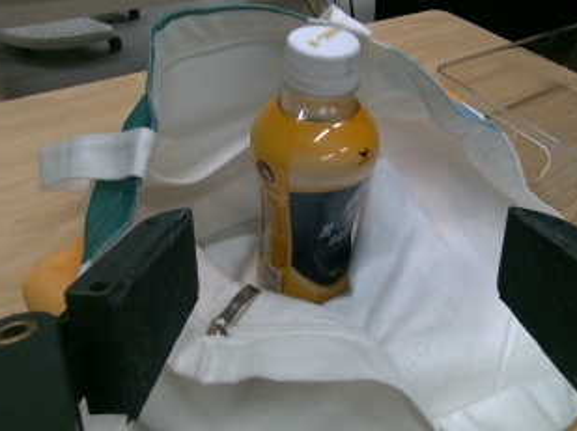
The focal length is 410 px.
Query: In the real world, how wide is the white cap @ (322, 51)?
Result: 2.9 centimetres
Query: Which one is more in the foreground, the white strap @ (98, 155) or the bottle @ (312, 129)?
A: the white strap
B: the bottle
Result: B
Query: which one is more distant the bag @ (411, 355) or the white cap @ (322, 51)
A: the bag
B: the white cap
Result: A
